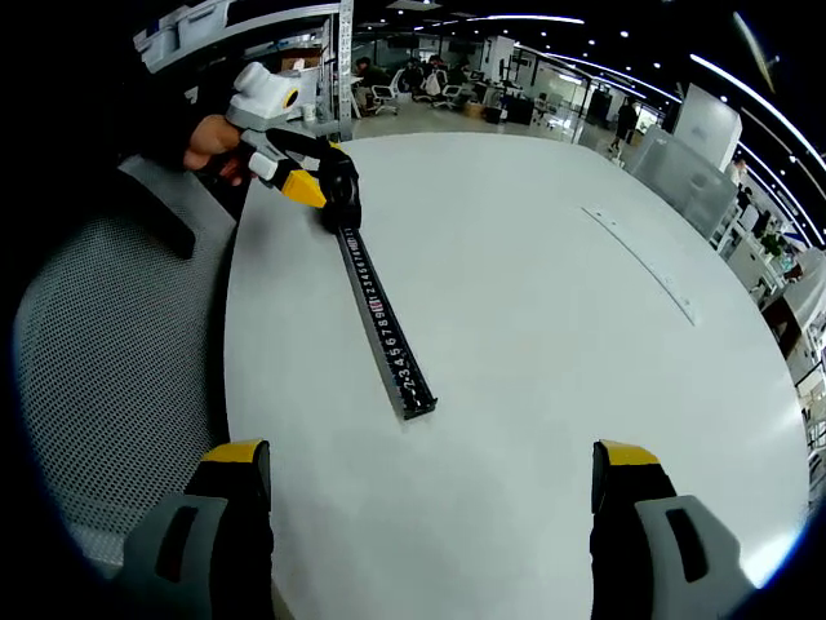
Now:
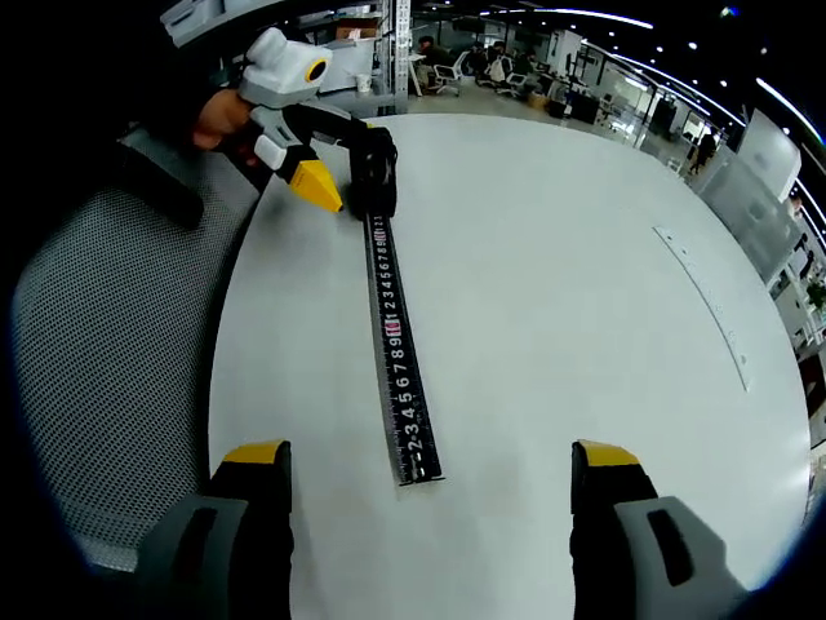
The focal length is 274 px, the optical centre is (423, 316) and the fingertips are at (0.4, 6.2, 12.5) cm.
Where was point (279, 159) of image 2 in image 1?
[271, 170]
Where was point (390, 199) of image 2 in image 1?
[356, 213]
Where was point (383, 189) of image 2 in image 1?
[351, 205]
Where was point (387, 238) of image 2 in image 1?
[359, 244]
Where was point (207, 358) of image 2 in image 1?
[214, 362]
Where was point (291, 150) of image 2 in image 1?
[280, 163]
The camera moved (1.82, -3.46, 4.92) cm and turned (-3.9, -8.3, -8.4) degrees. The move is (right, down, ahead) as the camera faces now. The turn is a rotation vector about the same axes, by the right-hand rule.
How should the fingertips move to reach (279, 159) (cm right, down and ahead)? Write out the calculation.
Same point in image 1: (271, 170)
Lens distortion: significant, but it mostly cancels in the depth
Corrected for the turn = (271, 170) rotated by (3.9, 8.3, 8.4) degrees = (337, 137)
Disparity in x = 337 - 279 = 58 px
Pixels from centre = 337 - 423 = -86 px
Depth = (focal length * move right - pixels from centre * move ahead) / disparity = (274 * 1.82 - (-86) * 4.92) / 58 = (498.68 - (-423.12)) / 58 = 921.8 / 58 = 15.9 cm
Right of the camera: about -10.7 cm
Down from the camera: about -11.7 cm
Offset = (right, down, depth) - fingertips = (-10.7, -11.7, 15.9) - (0.4, 6.2, 12.5) = (-11.1, -17.9, 3.4) cm
Is that point where the fingertips would close? no
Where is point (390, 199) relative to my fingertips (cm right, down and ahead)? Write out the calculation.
Same point in image 1: (356, 213)
Lens distortion: too large to triangulate
Depth by eye: about 25.2 cm
Right of the camera: about -3.2 cm
Down from the camera: about -11.5 cm
Offset = (right, down, depth) - fingertips = (-3.2, -11.5, 25.2) - (0.4, 6.2, 12.5) = (-3.6, -17.7, 12.7) cm
Is that point where the fingertips would close? no
